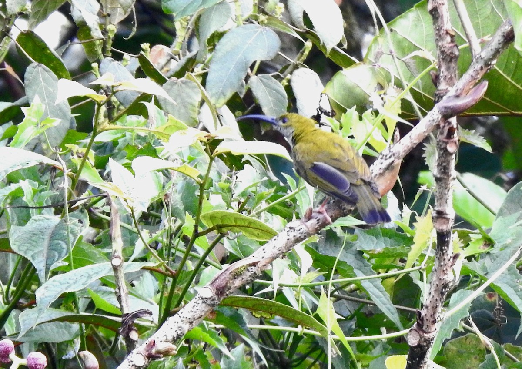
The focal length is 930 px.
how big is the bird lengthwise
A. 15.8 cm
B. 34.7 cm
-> A
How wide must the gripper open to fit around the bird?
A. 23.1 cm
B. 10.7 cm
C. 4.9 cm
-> C
